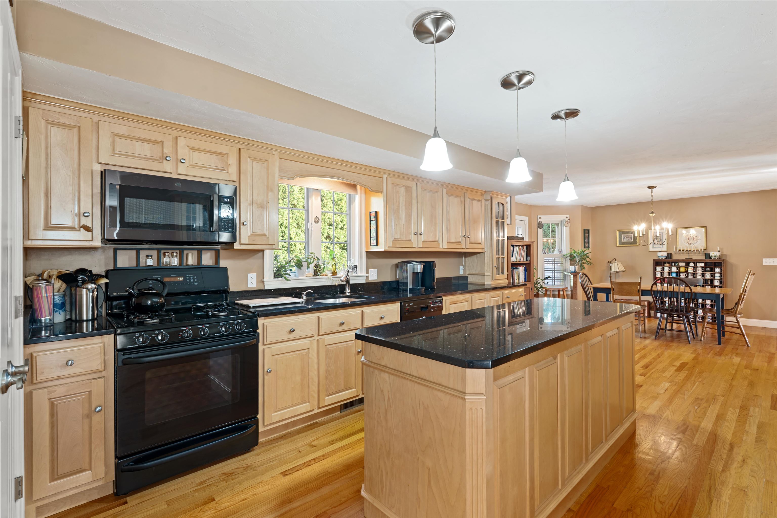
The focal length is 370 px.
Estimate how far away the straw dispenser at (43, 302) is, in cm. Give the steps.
Opposite edges: (41, 278), (41, 325)
True size ≈ 25.3 cm
Size in the image = 325 - 278 = 47 px
Depth = focal length × true size / size in the image = 370 × 25.3 / 47 = 199.2 cm
